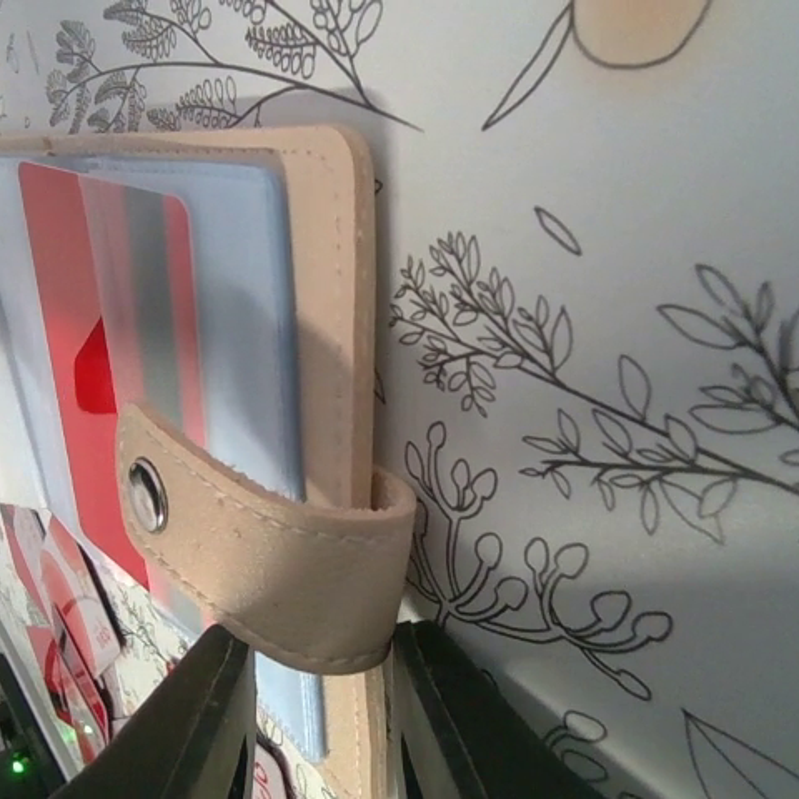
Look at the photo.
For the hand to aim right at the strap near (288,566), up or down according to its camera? up
